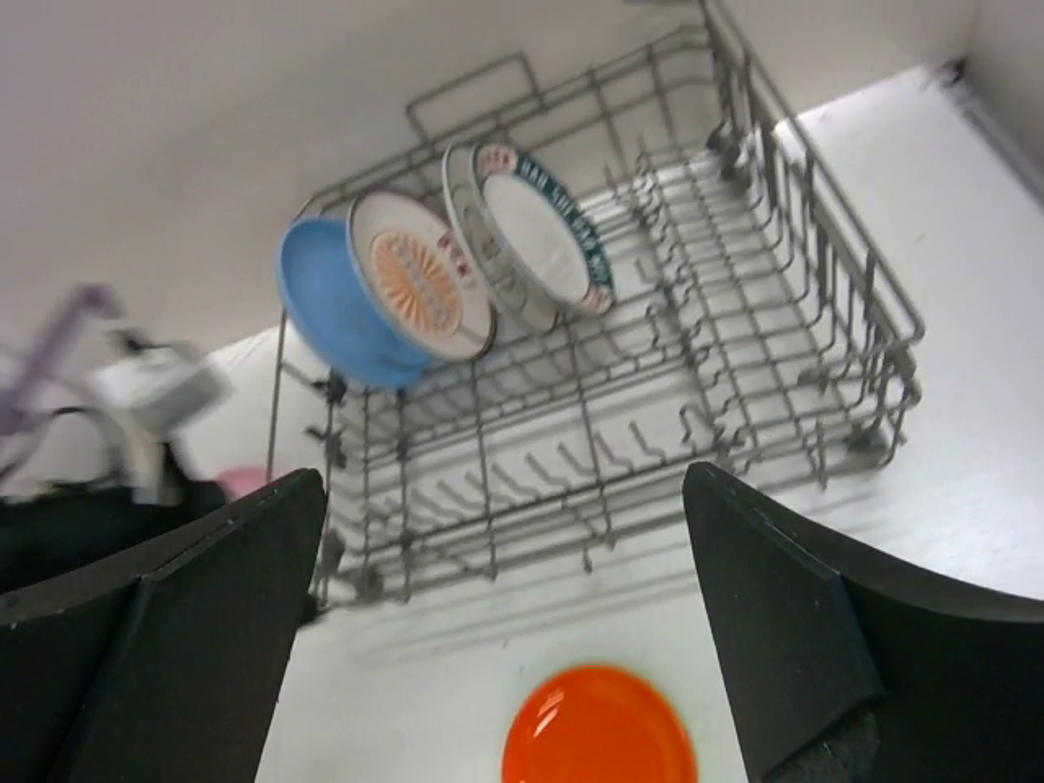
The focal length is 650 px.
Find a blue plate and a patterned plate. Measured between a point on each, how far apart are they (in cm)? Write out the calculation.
Blue plate: pixel (328, 305), depth ≈ 60.2 cm
Patterned plate: pixel (418, 278), depth ≈ 64.8 cm
Gap across the image ≈ 8.4 cm
Depth gap = 64.8 - 60.2 = 4.6 cm
Total distance = sqrt(gap across the image^2 + depth gap^2) = sqrt(8.4^2 + 4.6^2) = 9.6 cm
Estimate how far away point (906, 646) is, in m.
0.062
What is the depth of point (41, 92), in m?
0.601
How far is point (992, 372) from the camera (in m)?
0.525
